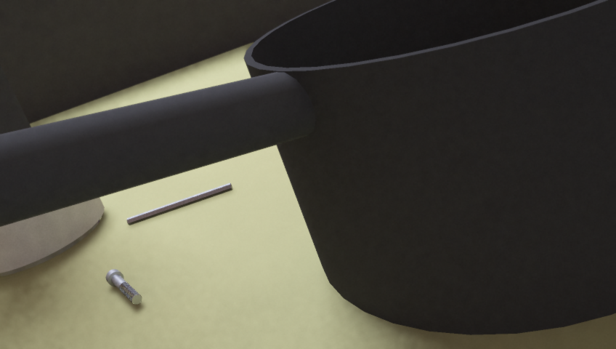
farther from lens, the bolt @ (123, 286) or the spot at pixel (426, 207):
bolt @ (123, 286)
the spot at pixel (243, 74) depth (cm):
69.2
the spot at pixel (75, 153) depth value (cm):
15.6
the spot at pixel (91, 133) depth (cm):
15.9
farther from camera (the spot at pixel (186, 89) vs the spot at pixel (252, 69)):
spot at pixel (186, 89)
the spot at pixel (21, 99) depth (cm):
80.8
